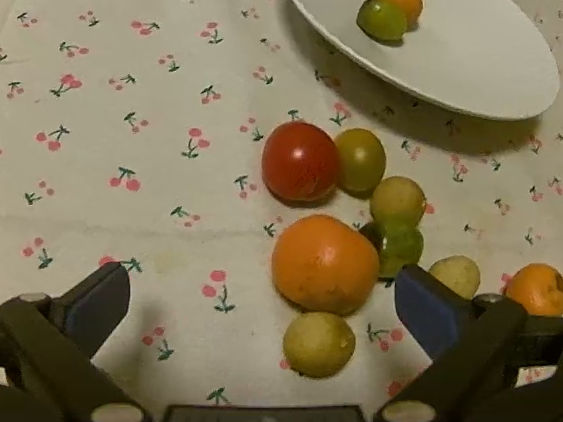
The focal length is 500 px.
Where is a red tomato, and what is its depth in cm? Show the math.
Location: (300, 158)
Endpoints: (300, 122), (300, 201)
Apparent size = 201 - 122 = 79 px
True size ~ 3.6 cm
Distance from the camera = focal length * true size / apparent size = 500 * 3.6 / 79 = 22.8 cm
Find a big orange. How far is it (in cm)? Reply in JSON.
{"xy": [326, 266], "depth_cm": 18.0}
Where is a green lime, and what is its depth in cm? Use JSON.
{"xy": [381, 20], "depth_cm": 31.4}
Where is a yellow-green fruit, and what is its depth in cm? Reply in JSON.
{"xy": [319, 341], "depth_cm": 17.0}
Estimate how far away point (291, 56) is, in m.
0.30
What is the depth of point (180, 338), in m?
0.18
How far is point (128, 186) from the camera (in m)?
0.22
